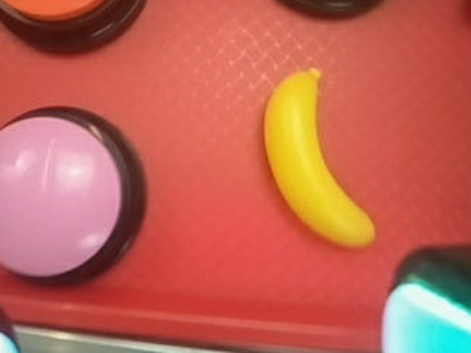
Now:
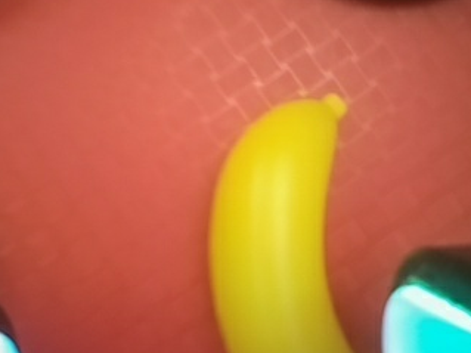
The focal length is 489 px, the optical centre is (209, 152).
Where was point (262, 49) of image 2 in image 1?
[275, 49]
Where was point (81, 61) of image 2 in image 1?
[184, 63]
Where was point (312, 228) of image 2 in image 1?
[313, 126]
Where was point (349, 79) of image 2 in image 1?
[320, 60]
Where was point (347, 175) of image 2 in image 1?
[324, 107]
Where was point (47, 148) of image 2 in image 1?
[174, 109]
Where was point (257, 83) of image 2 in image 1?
[275, 66]
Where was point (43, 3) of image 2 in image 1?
[159, 35]
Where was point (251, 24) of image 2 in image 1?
[268, 36]
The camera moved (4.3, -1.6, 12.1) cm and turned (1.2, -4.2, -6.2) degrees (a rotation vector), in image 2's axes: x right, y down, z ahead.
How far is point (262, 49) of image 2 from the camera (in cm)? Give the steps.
In image 1: (275, 49)
Lens distortion: small
With the camera's turn undone = (275, 49) rotated by (-1.2, 4.2, 6.2) degrees = (322, 68)
Shift in x = 322 - 262 = 60 px
Pixels from centre = 322 - 209 = 113 px
Depth = (focal length · move right - pixels from centre · move ahead) / shift = (489 · 4.3 - 113 · 12.1) / 60 = (2102.7 - 1367.3) / 60 = 735.4 / 60 = 12.3 cm
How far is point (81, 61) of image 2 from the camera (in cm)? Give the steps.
In image 1: (184, 63)
Lens distortion: small
With the camera's turn undone = (184, 63) rotated by (-1.2, 4.2, 6.2) degrees = (229, 73)
Shift in x = 229 - 81 = 148 px
Pixels from centre = 229 - 209 = 20 px
Depth = (focal length · move right - pixels from centre · move ahead) / shift = (489 · 4.3 - 20 · 12.1) / 148 = (2102.7 - 242) / 148 = 1860.7 / 148 = 12.6 cm
